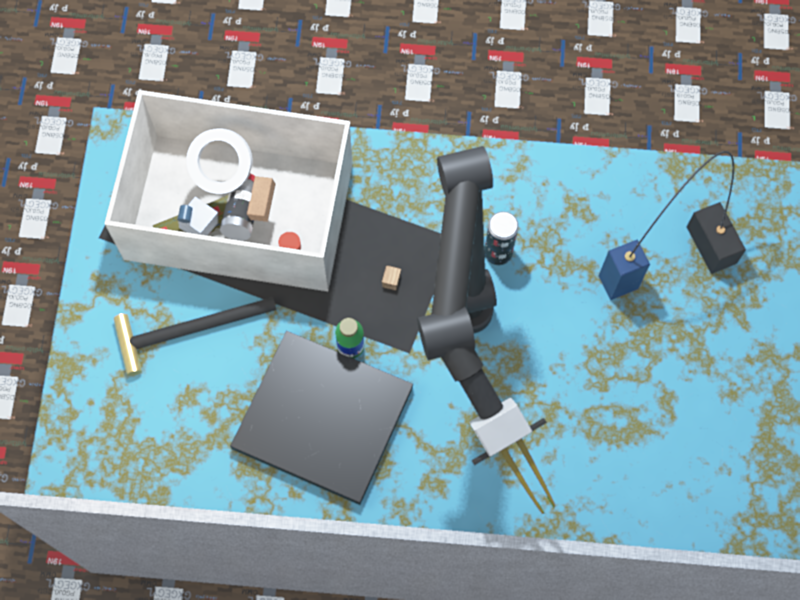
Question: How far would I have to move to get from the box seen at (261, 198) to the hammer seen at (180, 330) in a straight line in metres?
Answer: About 0.28 m

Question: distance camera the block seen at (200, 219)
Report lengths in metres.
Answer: About 2.39 m

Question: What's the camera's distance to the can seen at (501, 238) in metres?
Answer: About 2.34 m

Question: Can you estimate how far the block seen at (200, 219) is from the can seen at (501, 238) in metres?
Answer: About 0.53 m

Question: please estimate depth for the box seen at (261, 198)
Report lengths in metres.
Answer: About 2.36 m

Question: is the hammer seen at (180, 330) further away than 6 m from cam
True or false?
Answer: False

